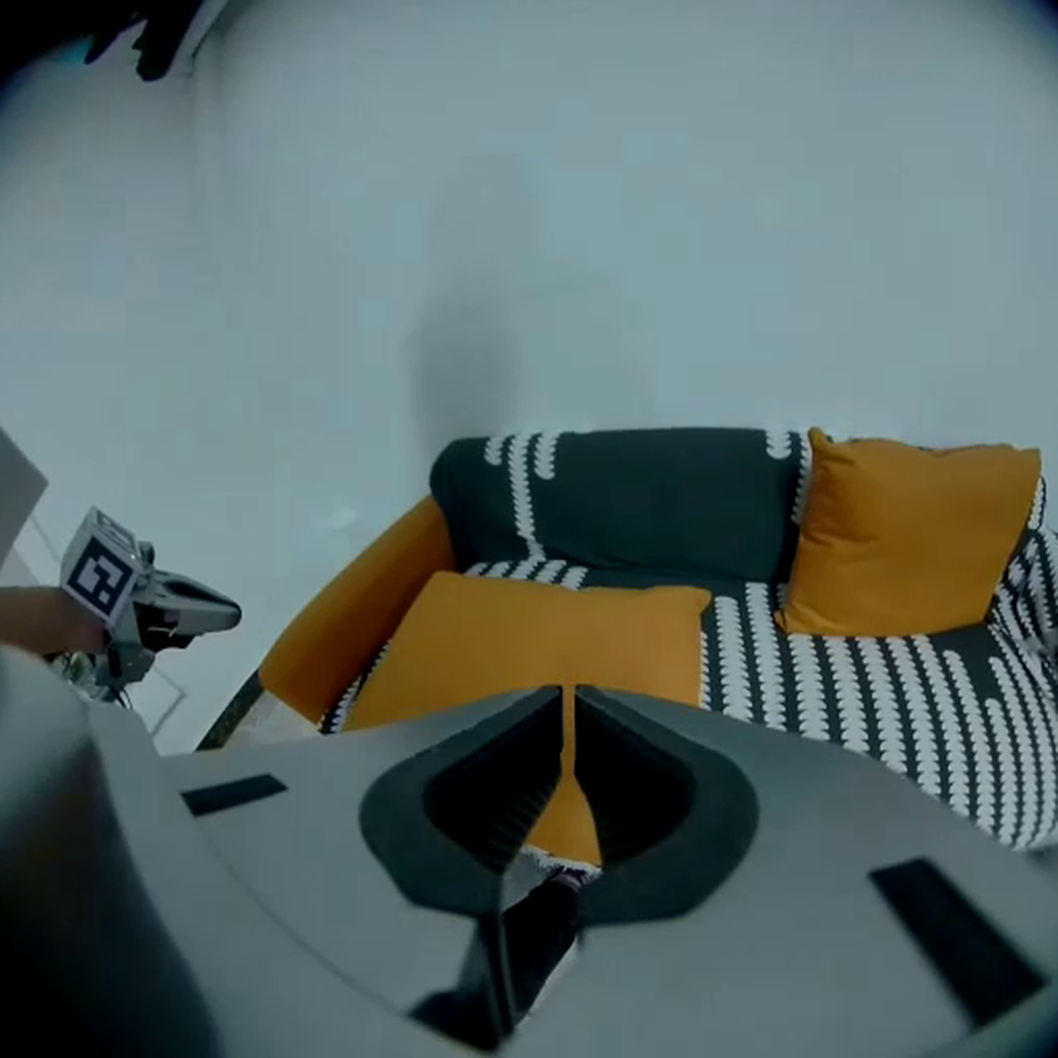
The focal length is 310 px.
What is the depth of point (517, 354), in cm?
58.5
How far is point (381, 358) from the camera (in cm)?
67.6
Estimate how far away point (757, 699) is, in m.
0.389
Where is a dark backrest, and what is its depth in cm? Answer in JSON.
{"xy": [691, 496], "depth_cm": 56.6}
